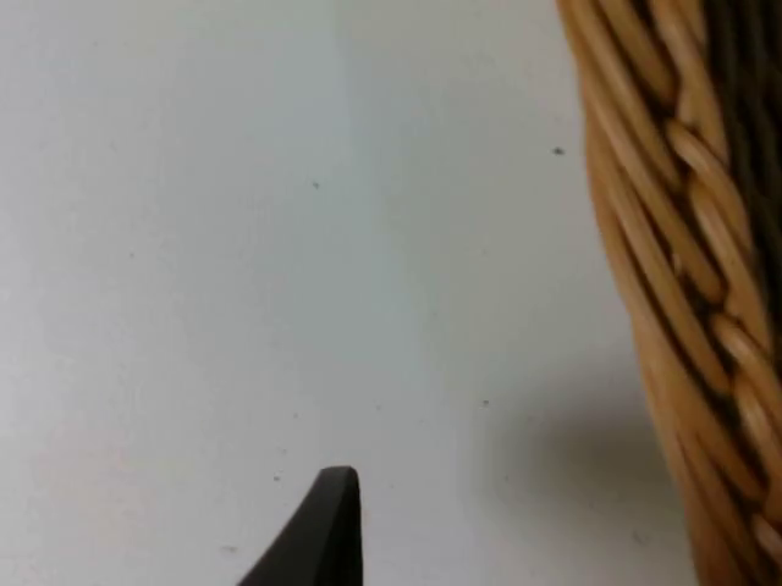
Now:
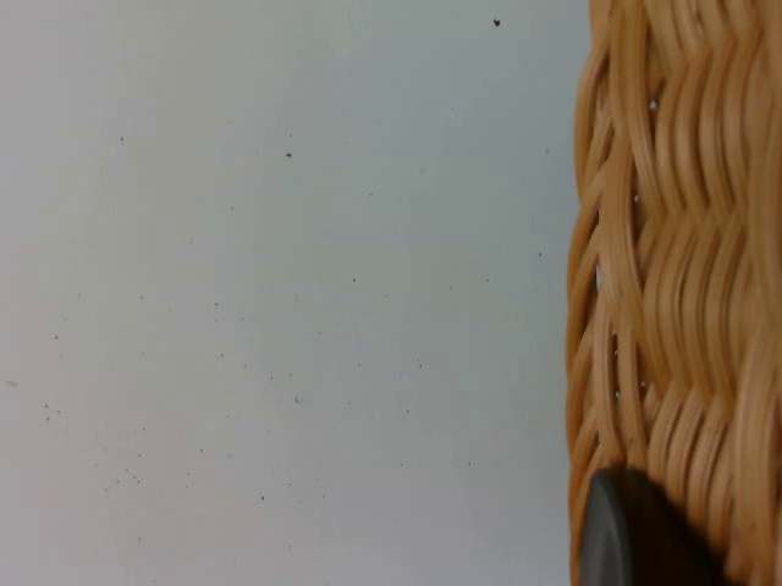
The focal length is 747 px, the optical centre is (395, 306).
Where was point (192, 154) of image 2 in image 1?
[411, 171]
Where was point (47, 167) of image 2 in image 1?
[218, 232]
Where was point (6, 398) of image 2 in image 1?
[212, 561]
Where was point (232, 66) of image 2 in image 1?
[453, 20]
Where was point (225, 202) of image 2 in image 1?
[470, 233]
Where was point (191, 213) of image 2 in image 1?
[421, 259]
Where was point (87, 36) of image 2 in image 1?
[242, 31]
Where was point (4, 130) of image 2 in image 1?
[157, 191]
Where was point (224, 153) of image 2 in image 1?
[458, 158]
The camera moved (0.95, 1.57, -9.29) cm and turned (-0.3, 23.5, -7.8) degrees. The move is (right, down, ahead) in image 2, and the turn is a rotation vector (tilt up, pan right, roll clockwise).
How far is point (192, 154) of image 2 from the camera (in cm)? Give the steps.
Same point in image 1: (411, 171)
Lens distortion: small
Corrected for the turn = (411, 171) rotated by (0.3, -23.5, 7.8) degrees = (111, 138)
Parallax in x = 111 - 192 = -81 px
Pixels from centre = 111 - 395 = -284 px
Depth = (focal length * move right - pixels from centre * move ahead) / parallax = (747 * 0.95 - (-284) * (-9.29)) / (-81) = (709.65 - 2638.36) / (-81) = -1928.71 / (-81) = 23.8 cm
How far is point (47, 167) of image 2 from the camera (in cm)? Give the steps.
Same point in image 1: (218, 232)
Lens distortion: small
Corrected for the turn = (218, 232) rotated by (0.3, -23.5, 7.8) degrees = (-147, 160)
Parallax in x = -147 - 47 = -194 px
Pixels from centre = -147 - 395 = -542 px
Depth = (focal length * move right - pixels from centre * move ahead) / parallax = (747 * 0.95 - (-542) * (-9.29)) / (-194) = (709.65 - 5035.18) / (-194) = -4325.53 / (-194) = 22.3 cm
